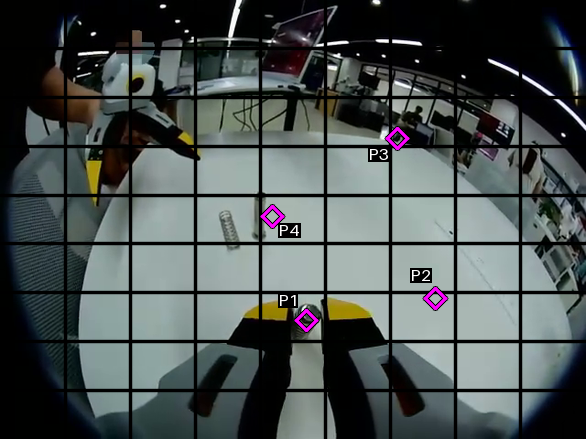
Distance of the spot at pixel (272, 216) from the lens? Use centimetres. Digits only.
25.7

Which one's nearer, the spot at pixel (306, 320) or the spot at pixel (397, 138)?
spot at pixel (306, 320)

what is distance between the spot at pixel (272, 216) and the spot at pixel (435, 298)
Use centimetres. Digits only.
24.3

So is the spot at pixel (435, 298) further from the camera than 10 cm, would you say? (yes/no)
Yes

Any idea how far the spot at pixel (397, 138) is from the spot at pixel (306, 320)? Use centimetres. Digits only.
528.9

